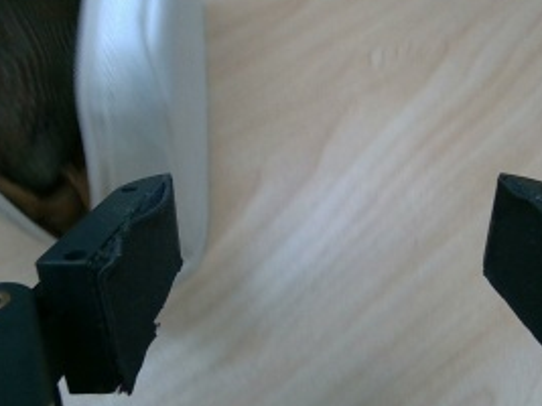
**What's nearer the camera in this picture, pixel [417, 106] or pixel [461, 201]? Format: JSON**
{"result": "pixel [461, 201]"}

